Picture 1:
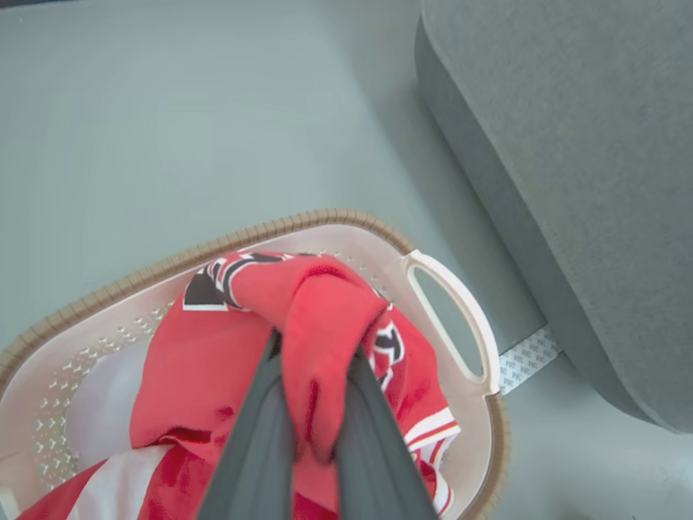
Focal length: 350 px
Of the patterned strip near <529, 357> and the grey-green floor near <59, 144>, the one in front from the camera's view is the grey-green floor.
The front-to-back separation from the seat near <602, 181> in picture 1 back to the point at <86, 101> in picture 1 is 5.0 cm.
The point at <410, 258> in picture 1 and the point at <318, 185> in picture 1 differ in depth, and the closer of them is the point at <410, 258> in picture 1.
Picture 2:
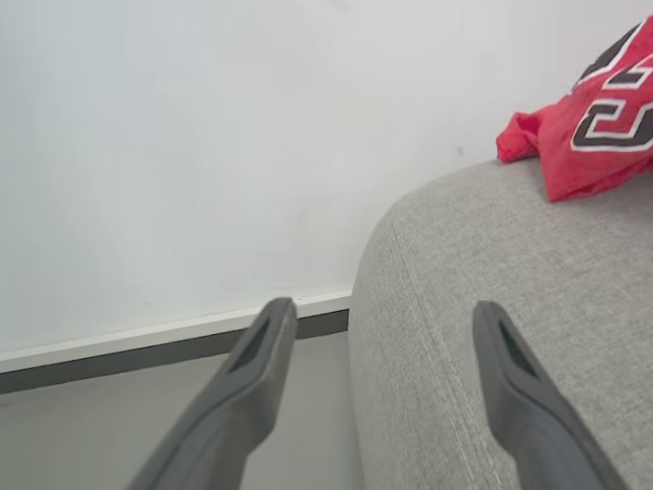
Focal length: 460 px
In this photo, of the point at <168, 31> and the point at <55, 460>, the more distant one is the point at <55, 460>.
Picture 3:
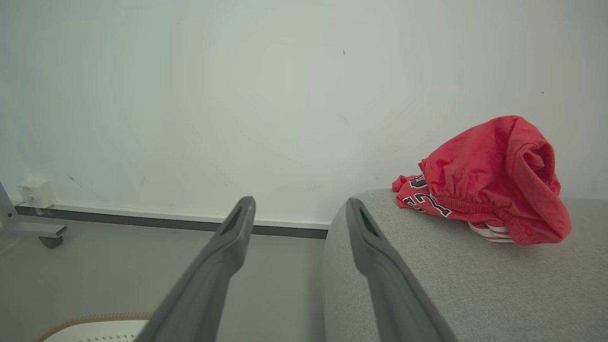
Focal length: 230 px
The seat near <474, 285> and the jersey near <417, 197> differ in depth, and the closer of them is the seat.
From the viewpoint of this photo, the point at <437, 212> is 34.4 cm away.
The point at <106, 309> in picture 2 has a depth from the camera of 63.7 cm.
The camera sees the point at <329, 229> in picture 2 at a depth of 59.5 cm.
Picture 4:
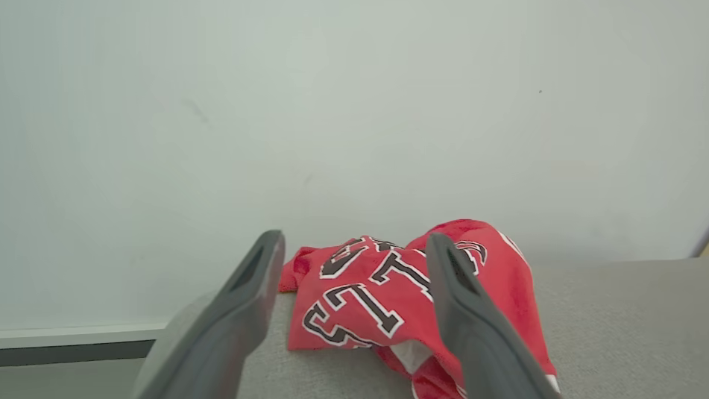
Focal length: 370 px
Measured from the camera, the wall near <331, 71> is 50.5 cm away.
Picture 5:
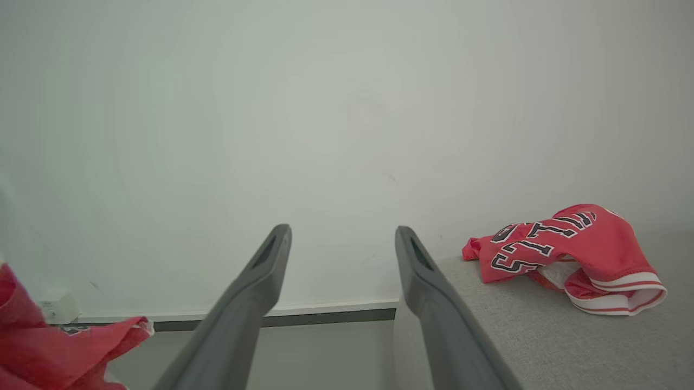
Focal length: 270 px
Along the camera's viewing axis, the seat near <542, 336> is 27.7 cm out.
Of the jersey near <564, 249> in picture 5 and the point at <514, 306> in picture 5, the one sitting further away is the point at <514, 306> in picture 5.
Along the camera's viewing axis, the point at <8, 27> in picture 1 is 35.9 cm out.
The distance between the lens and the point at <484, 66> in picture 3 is 57.5 cm.
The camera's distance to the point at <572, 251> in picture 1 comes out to 35.7 cm.
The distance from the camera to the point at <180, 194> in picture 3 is 79.1 cm.
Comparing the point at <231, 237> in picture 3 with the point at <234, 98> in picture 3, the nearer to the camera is the point at <231, 237> in picture 3.
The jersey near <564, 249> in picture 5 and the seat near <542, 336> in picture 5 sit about 9.5 cm from each other.
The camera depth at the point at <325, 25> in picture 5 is 54.2 cm.
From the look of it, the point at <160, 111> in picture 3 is 66.1 cm from the camera.
